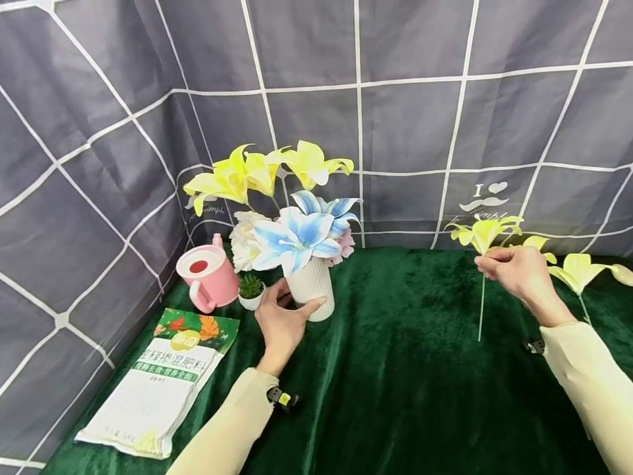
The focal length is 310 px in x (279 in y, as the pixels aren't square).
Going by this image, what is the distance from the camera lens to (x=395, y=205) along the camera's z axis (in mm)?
614

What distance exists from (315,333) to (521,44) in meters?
0.592

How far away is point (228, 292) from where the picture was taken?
664 mm

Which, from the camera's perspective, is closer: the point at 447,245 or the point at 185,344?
the point at 185,344

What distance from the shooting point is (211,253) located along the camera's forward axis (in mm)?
640

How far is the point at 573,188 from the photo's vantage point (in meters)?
0.521

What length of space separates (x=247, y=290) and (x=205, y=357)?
0.146 meters

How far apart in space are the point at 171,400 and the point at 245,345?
144 millimetres

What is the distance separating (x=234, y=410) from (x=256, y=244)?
253 mm

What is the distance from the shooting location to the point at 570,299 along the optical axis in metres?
0.587

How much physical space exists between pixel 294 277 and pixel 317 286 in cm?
4.3

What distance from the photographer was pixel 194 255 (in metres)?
0.638

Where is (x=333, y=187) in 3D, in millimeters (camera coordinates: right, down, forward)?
(34, -110, 624)

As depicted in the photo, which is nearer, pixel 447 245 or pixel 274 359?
pixel 274 359

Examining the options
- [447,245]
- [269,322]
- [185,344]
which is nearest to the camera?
[269,322]

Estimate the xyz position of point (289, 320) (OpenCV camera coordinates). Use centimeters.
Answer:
(-4.2, 14.9, 50.8)

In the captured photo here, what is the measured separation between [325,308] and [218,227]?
0.382 meters

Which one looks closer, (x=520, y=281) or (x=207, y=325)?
(x=520, y=281)

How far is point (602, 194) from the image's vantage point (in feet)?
1.702

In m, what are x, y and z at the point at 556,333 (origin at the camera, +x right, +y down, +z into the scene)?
(0.301, 0.134, 0.378)

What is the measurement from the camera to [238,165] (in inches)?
16.53

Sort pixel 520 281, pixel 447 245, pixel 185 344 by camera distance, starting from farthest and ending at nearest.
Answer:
pixel 447 245 > pixel 185 344 > pixel 520 281

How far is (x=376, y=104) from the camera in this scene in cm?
51.1
